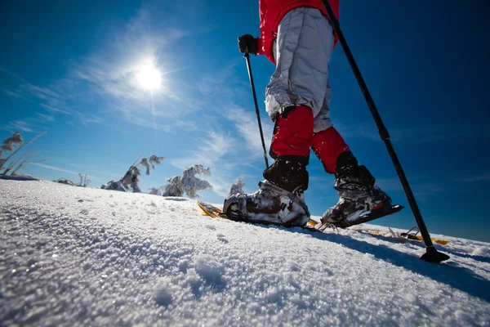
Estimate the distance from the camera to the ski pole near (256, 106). around 160.5 centimetres
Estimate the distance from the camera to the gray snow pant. around 82.9 centimetres
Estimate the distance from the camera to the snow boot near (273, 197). around 79.6 centimetres
